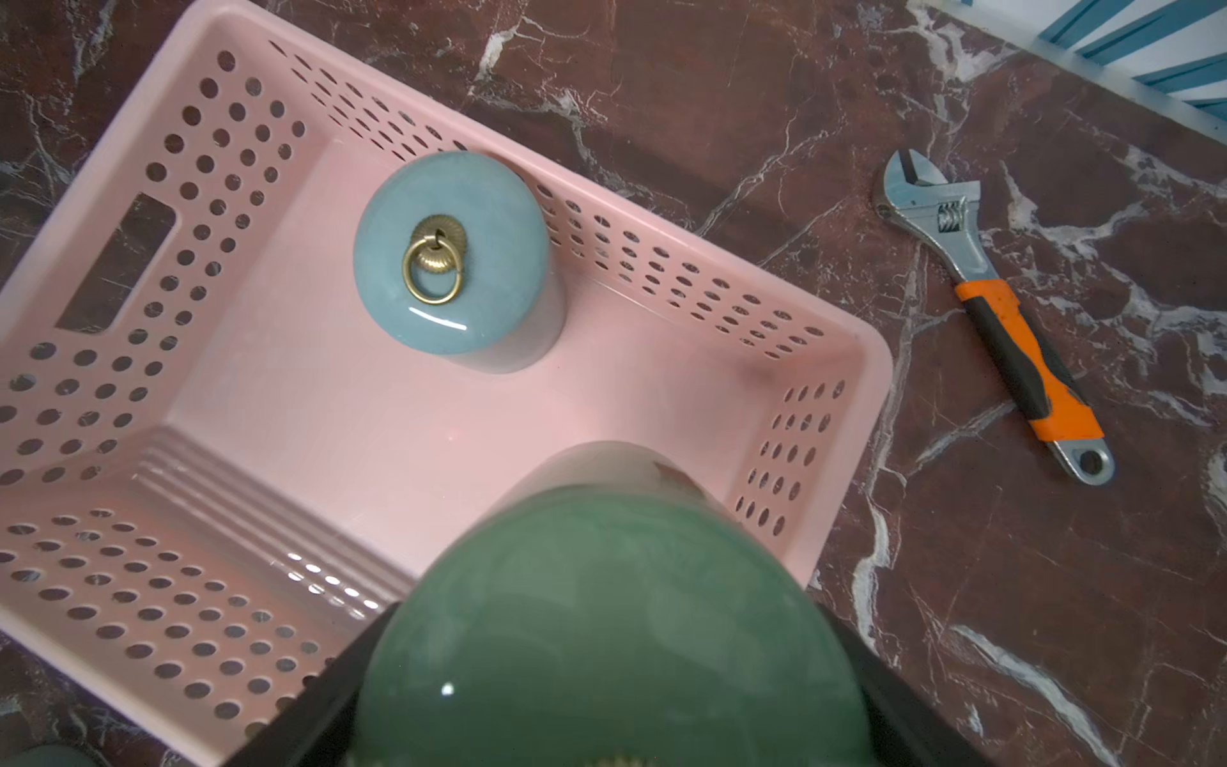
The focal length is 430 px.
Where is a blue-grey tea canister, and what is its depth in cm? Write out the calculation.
Pixel: (459, 264)
Edge pixels: (360, 296), (548, 240)
Span in the image = sqrt((548 - 360)^2 + (296 - 240)^2) = 196 px
Physical span ≈ 7.8 cm
Distance = focal length * physical span / span in the image = 430 * 7.8 / 196 = 17.1 cm
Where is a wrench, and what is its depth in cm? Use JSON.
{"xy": [997, 319], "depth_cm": 24.3}
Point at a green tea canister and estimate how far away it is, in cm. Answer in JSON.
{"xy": [610, 637], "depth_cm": 5.9}
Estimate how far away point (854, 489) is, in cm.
24.6
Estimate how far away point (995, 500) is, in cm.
24.4
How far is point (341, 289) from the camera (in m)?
0.26
